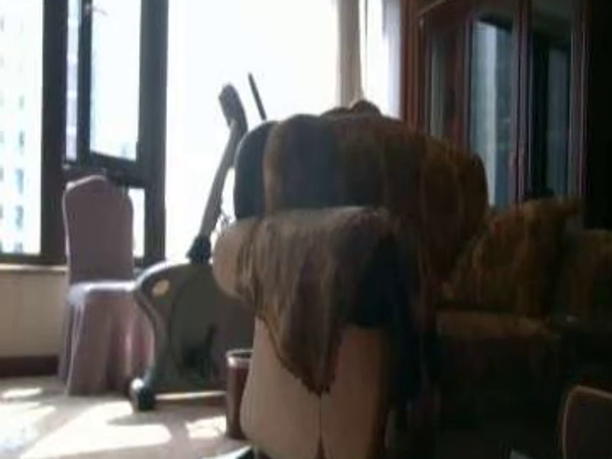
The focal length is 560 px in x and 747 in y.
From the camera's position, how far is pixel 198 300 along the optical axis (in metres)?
2.858

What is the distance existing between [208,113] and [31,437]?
2115 millimetres

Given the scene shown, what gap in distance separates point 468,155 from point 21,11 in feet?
8.899

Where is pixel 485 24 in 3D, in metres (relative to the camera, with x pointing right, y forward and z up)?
(1.210, 3.707, 1.029)

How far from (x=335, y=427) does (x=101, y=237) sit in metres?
2.365

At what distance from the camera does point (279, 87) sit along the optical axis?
13.391 feet

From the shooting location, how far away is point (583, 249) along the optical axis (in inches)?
66.90

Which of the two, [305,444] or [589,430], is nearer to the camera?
[589,430]

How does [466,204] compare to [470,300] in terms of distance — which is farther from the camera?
[466,204]

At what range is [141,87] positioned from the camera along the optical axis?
12.127 ft

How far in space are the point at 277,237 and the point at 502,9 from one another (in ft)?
8.441

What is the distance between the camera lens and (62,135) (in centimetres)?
350.6

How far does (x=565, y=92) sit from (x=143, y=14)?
8.606 feet

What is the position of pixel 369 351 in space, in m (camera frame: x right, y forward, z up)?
(0.156, 1.322, -0.222)

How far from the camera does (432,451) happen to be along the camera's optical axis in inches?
51.41

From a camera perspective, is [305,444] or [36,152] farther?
[36,152]

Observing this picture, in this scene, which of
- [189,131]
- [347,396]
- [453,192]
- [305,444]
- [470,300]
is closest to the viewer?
[347,396]

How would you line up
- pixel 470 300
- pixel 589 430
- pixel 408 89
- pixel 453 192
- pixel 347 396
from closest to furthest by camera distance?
1. pixel 589 430
2. pixel 347 396
3. pixel 470 300
4. pixel 453 192
5. pixel 408 89

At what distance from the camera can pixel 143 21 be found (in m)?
3.717

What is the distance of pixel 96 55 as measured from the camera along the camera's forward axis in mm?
3584

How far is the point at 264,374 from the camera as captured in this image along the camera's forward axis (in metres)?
1.886

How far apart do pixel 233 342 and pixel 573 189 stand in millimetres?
1896

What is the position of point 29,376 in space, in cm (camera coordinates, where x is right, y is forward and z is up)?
(-155.3, 323.5, -63.1)
